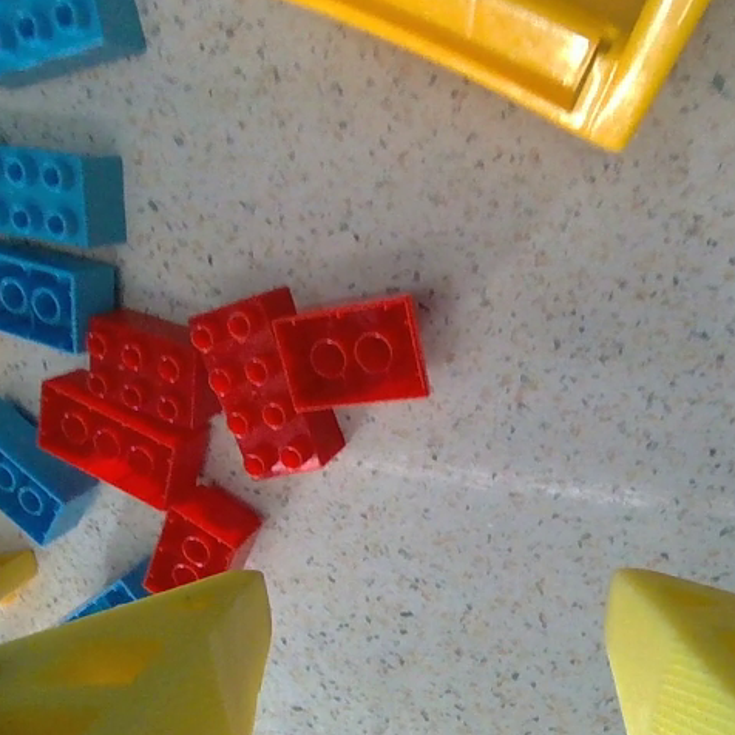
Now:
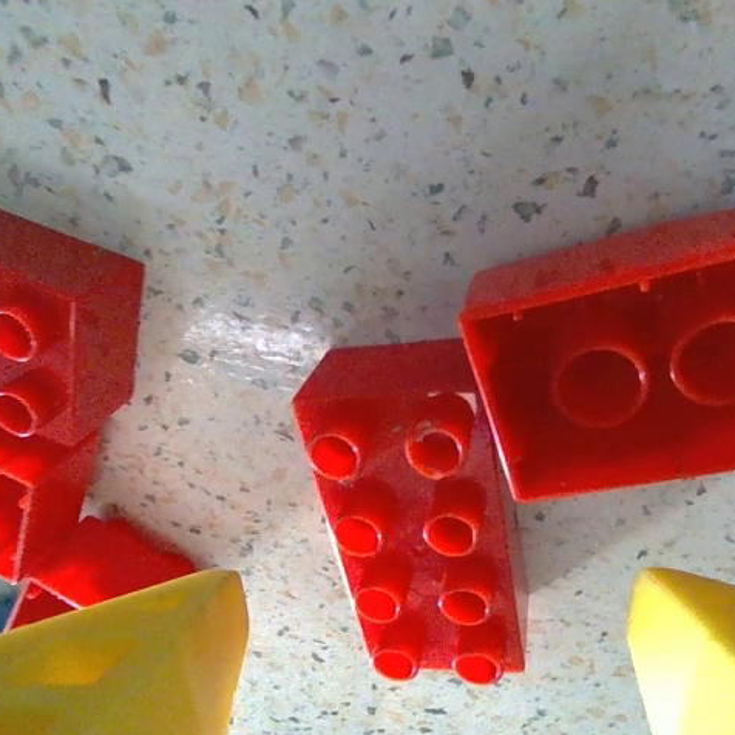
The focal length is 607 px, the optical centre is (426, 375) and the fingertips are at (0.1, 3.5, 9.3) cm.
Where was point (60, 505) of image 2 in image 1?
[187, 468]
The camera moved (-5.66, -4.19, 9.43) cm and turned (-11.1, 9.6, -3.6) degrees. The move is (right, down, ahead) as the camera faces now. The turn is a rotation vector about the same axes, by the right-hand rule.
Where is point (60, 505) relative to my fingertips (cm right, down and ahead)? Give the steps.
Match in image 1: (187, 468)
Lens distortion: small
With the camera's turn undone = (187, 468) rotated by (11.1, -9.6, 3.6) degrees = (60, 333)
Parallax in y = 333 − 505 = -172 px
Pixels from centre = 333 − 375 = -42 px
Depth = (focal length × move down − pixels from centre × move ahead) ÷ parallax = (607 × (-4.19) − (-42) × 9.43) ÷ (-172) = (-2543.33 − (-396.06)) ÷ (-172) = -2147.27 ÷ (-172) = 12.5 cm
Right of the camera = (x − centre x) × depth ÷ focal length = (60 − 426) × 12.5 ÷ 607 = -7.5 cm
Down from the camera = (y − centre y) × depth ÷ focal length = (505 − 375) × 12.5 ÷ 607 = 2.7 cm
From the fingertips = (right, down, depth) − fingertips = (-7.5, 2.7, 12.5) − (0.1, 3.5, 9.3) = (-7.6, -0.8, 3.2) cm
Would closing now pinch that exact spot? no
